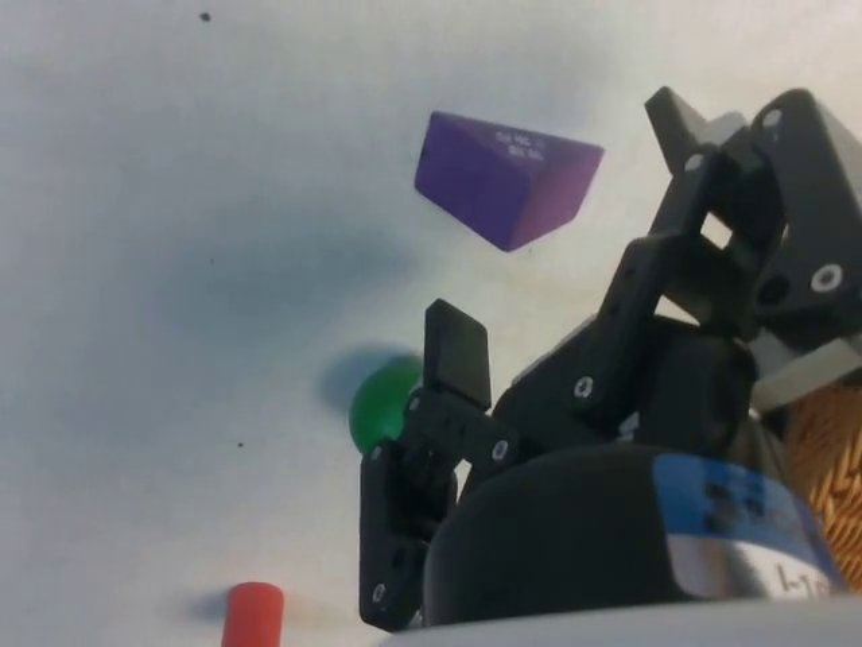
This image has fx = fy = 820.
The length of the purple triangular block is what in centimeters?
5.7 cm.
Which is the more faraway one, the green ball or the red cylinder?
The red cylinder.
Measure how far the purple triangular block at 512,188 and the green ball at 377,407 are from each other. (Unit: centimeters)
10.1 cm.
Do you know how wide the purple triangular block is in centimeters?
3.6 cm.
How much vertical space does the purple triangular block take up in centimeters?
3.2 cm.
